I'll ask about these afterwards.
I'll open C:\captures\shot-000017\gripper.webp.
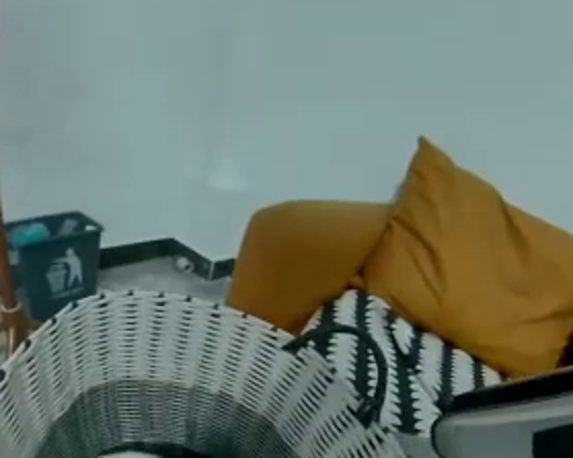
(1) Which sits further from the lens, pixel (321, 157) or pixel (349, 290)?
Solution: pixel (321, 157)
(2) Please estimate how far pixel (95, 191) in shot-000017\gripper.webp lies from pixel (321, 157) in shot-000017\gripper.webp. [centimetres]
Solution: 75.8
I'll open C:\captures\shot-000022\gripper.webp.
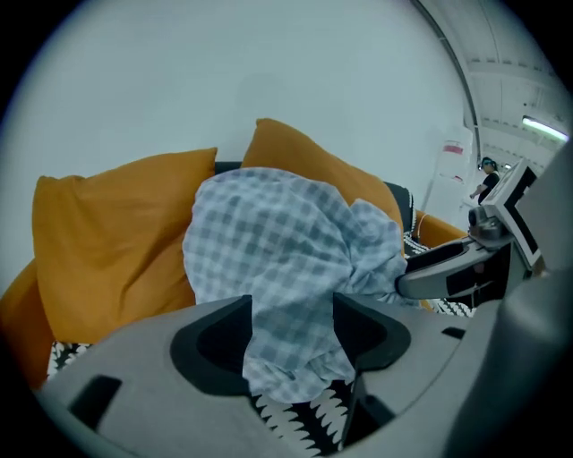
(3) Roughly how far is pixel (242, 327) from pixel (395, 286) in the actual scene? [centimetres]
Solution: 14.6
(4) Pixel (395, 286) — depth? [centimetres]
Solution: 11.4
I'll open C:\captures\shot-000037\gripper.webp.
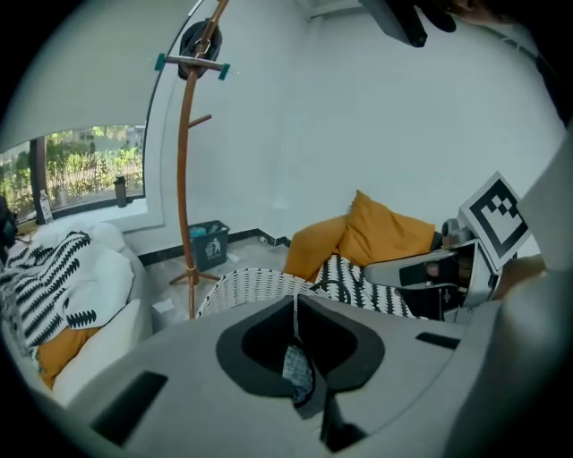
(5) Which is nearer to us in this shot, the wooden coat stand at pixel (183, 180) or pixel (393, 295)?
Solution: wooden coat stand at pixel (183, 180)
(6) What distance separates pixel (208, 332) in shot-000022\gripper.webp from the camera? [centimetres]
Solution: 4.2
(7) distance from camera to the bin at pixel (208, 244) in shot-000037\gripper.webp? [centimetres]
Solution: 77.2
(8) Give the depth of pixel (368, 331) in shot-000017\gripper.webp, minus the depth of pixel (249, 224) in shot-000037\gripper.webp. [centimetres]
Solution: -74.2
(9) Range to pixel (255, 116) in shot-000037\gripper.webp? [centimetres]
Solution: 83.5
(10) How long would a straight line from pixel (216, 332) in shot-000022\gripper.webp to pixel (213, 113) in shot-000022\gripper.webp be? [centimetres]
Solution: 53.5
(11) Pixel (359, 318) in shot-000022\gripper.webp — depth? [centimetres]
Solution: 5.6
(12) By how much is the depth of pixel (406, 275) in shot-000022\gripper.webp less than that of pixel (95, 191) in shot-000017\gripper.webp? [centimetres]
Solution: 86.1
